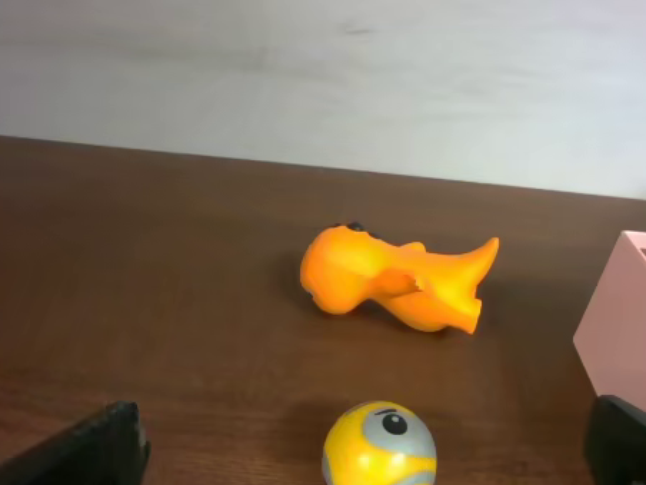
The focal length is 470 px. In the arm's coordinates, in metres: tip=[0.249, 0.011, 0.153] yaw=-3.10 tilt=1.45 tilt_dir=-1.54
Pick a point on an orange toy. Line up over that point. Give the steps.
Orange toy: pixel (420, 283)
Where the gripper would land: below the picture
Error right in the picture ≈ 0.045 m
Error up in the picture ≈ 0.198 m
Picture right, in the arm's axes = (cos(yaw), sin(yaw)) = (cos(-3.10), sin(-3.10)) = (-0.999, -0.042)
Picture up, in the arm's axes = (-sin(yaw), cos(yaw)) = (0.042, -0.999)
Move = error right × picture right + error up × picture up = 0.045 × (-0.999, -0.042) + 0.198 × (0.042, -0.999) = (-0.037, -0.200) m
Goal = tip + move = (0.249, 0.011) + (-0.037, -0.200) = (0.212, -0.189) m
Length of the move = √((-0.037)² + (-0.200)²) = 0.203 m
Lined up before moving (within 0.02 m)? 0.203 ≥ 0.02, so no
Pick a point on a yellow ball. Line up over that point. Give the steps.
Yellow ball: pixel (379, 445)
Where the gripper would land: below the picture
Error right in the picture ≈ 0.016 m
Error up in the picture ≈ 0.074 m
Picture right, in the arm's axes = (cos(yaw), sin(yaw)) = (cos(-3.10), sin(-3.10)) = (-0.999, -0.042)
Picture up, in the arm's axes = (-sin(yaw), cos(yaw)) = (0.042, -0.999)
Move = error right × picture right + error up × picture up = 0.016 × (-0.999, -0.042) + 0.074 × (0.042, -0.999) = (-0.013, -0.075) m
Goal = tip + move = (0.249, 0.011) + (-0.013, -0.075) = (0.236, -0.064) m
Length of the move = √((-0.013)² + (-0.075)²) = 0.076 m
Lined up before moving (within 0.02 m)? 0.076 ≥ 0.02, so no
